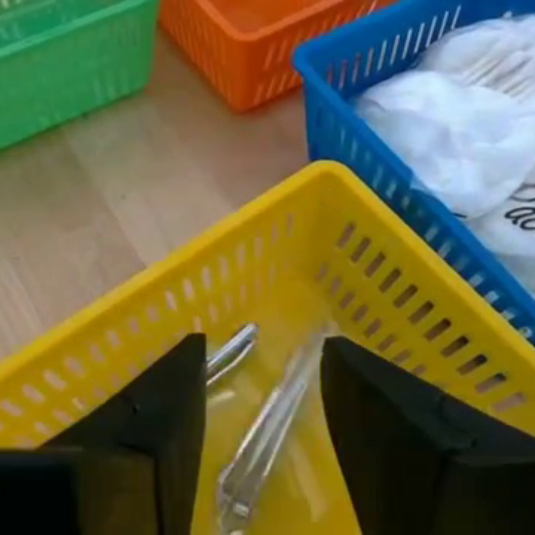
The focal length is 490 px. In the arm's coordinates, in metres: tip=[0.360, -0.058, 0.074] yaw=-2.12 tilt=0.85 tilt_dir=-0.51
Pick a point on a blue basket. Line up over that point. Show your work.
Blue basket: pixel (358, 54)
Where the gripper would land: (251, 417)
Gap right in the image ≈ 0.045 m
Gap up in the image ≈ 0.132 m
Image right, in the arm's axes = (cos(yaw), sin(yaw)) = (cos(-2.12), sin(-2.12)) = (-0.522, -0.853)
Image up, in the arm's axes = (-sin(yaw), cos(yaw)) = (0.853, -0.522)
Move = gap right × image right + gap up × image up = 0.045 × (-0.522, -0.853) + 0.132 × (0.853, -0.522) = (0.089, -0.107) m
Goal = tip + move = (0.360, -0.058) + (0.089, -0.107) = (0.449, -0.165) m
Length of the move = √(0.089² + (-0.107)²) = 0.139 m
Lined up before the move (within 0.02 m)? 0.139 ≥ 0.02, so no
